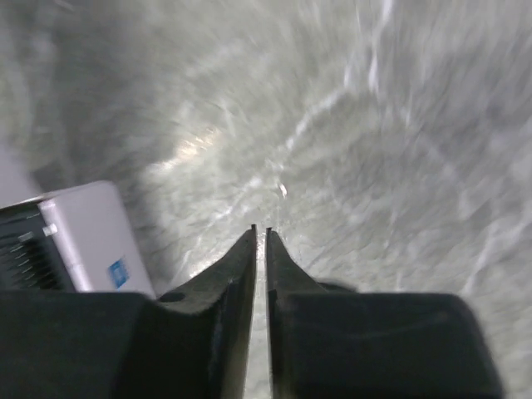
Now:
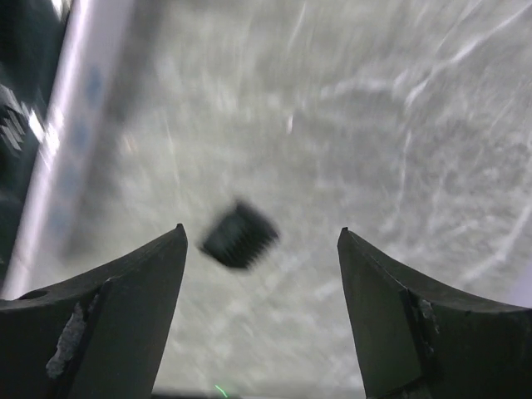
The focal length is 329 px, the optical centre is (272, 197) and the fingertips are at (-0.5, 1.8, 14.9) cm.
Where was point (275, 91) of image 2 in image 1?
[252, 175]
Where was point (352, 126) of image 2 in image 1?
[339, 150]
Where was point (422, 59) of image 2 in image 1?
[353, 44]
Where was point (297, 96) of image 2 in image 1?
[271, 164]
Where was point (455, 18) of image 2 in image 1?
out of view
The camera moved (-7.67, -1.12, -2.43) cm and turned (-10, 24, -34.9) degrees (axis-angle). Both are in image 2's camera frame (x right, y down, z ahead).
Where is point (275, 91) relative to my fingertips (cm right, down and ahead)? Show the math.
Match in image 1: (252, 175)
Lens distortion: small
Corrected for the turn = (252, 175) rotated by (10, -24, 34.9) degrees = (146, 59)
Parallax in x = 146 − 275 = -129 px
Pixels from centre = 146 − 272 = -126 px
Depth = (focal length × move right − pixels from centre × move ahead) ÷ parallax = (329 × (-7.67) − (-126) × (-2.43)) ÷ (-129) = (-2523.43 − 306.18) ÷ (-129) = -2829.61 ÷ (-129) = 21.9 cm
Right of the camera = (x − centre x) × depth ÷ focal length = (275 − 272) × 21.9 ÷ 329 = 0.2 cm
Down from the camera = (y − centre y) × depth ÷ focal length = (91 − 197) × 21.9 ÷ 329 = -7.1 cm
From the fingertips = (right, down, depth) − fingertips = (0.2, -7.1, 21.9) − (-0.5, 1.8, 14.9) = (0.7, -8.9, 7.0) cm
Between the fingers? no
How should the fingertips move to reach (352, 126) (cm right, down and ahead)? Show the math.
Match in image 1: (339, 150)
Lens distortion: small
Corrected for the turn = (339, 150) rotated by (10, -24, 34.9) degrees = (240, 100)
Parallax in x = 240 − 352 = -112 px
Pixels from centre = 240 − 272 = -32 px
Depth = (focal length × move right − pixels from centre × move ahead) ÷ parallax = (329 × (-7.67) − (-32) × (-2.43)) ÷ (-112) = (-2523.43 − 77.76) ÷ (-112) = -2601.19 ÷ (-112) = 23.2 cm
Right of the camera = (x − centre x) × depth ÷ focal length = (352 − 272) × 23.2 ÷ 329 = 5.6 cm
Down from the camera = (y − centre y) × depth ÷ focal length = (126 − 197) × 23.2 ÷ 329 = -5.0 cm
From the fingertips = (right, down, depth) − fingertips = (5.6, -5.0, 23.2) − (-0.5, 1.8, 14.9) = (6.1, -6.8, 8.3) cm
Between the fingers? no
